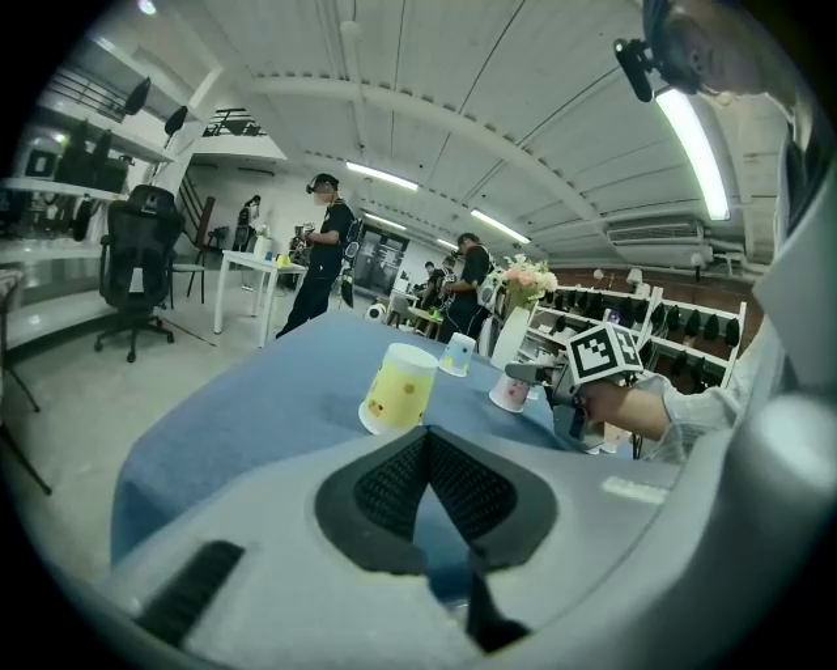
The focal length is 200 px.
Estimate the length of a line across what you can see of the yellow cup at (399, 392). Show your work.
Real span ~ 6.0 cm
Opposite edges: (373, 380), (428, 405)
Apparent span = sqrt((428 - 373)**2 + (405 - 380)**2) = 60 px
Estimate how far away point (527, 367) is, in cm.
29.6
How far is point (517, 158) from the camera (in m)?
1.711
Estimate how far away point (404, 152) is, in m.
2.431
